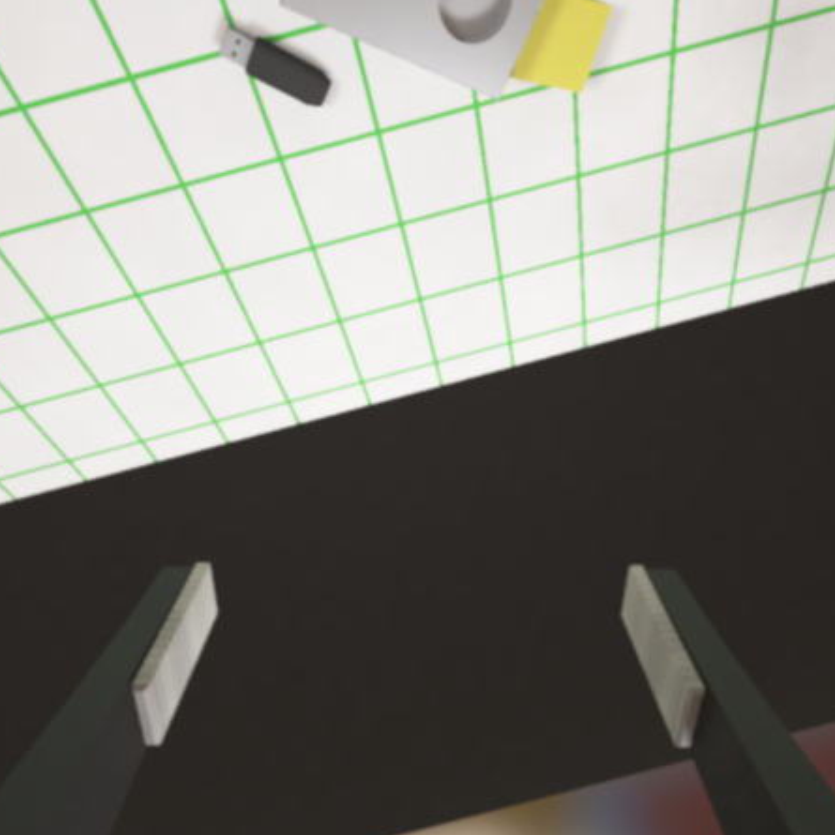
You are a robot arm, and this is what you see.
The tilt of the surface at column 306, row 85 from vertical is 89 deg.
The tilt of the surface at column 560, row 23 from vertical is 90 deg.
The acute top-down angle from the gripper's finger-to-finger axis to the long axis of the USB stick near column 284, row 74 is 29 deg.
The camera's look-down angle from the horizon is 47 deg.
